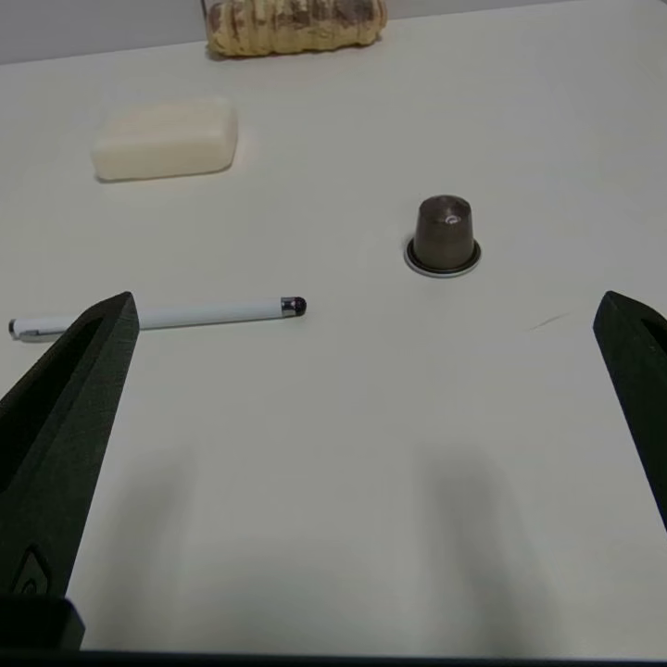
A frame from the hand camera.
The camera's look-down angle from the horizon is 44 degrees.
